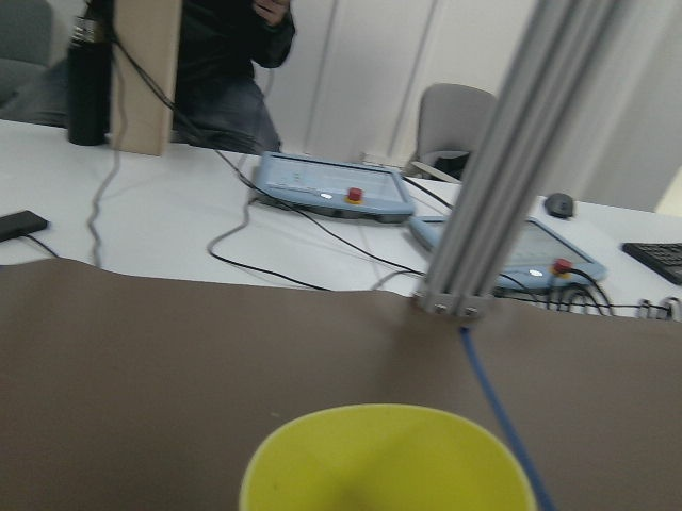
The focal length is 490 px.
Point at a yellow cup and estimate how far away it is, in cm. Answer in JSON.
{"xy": [363, 457], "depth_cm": 16.7}
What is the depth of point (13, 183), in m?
0.751
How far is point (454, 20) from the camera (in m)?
2.158
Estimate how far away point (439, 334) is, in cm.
44.7
